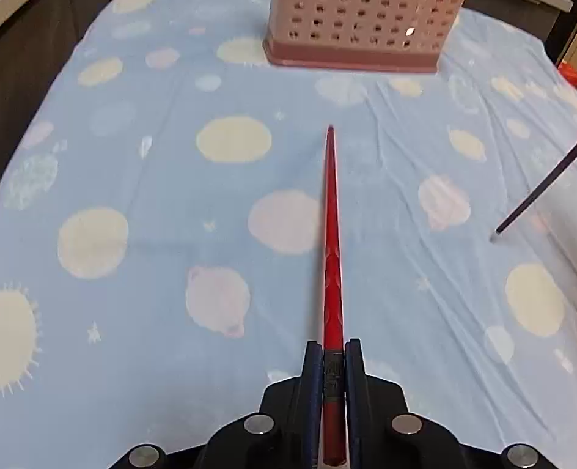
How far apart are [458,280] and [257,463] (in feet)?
0.599

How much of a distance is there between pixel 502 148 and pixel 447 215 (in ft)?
0.395

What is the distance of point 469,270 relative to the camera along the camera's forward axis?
0.217 m

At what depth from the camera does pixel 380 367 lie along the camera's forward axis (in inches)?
7.04

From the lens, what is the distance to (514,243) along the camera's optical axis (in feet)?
0.771

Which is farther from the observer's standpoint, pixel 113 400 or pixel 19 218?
pixel 19 218

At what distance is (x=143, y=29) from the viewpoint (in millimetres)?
367

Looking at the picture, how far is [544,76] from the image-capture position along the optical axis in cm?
42.7

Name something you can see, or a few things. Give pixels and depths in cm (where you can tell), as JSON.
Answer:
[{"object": "red chopstick", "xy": [330, 236]}, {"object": "desk", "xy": [118, 175], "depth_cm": 23.8}]

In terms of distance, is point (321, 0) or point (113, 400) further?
point (321, 0)

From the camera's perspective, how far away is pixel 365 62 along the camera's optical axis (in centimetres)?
33.9

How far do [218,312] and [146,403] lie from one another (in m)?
0.060

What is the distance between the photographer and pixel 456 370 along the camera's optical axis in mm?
179

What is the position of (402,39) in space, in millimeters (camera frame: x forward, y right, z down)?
(323, 106, -194)

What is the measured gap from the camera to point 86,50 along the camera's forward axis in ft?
1.108

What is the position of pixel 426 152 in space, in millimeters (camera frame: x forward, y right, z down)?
(277, 107, -66)

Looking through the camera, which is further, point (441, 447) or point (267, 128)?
point (267, 128)

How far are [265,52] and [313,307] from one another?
26.4 centimetres
